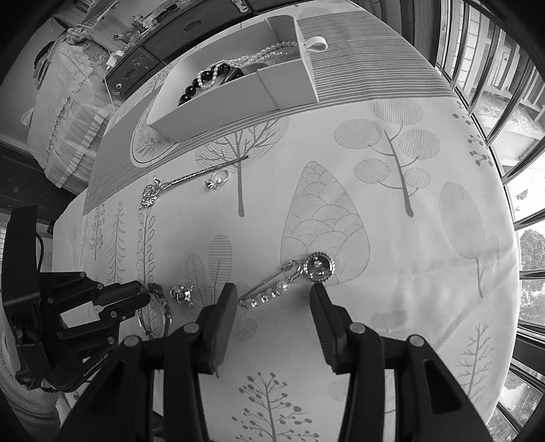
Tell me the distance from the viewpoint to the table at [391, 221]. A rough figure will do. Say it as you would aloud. Twelve centimetres
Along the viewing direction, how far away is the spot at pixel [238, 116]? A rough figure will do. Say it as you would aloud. Eighteen centimetres
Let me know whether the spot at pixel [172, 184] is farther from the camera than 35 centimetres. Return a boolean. False
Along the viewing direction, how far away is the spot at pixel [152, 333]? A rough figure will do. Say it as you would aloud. Eighteen centimetres
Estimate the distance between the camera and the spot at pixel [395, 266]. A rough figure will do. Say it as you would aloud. Eleven centimetres
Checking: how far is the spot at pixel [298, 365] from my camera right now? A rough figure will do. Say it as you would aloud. Twelve centimetres
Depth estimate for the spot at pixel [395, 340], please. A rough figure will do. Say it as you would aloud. Seven centimetres
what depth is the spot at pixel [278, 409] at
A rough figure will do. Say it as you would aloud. Twelve centimetres
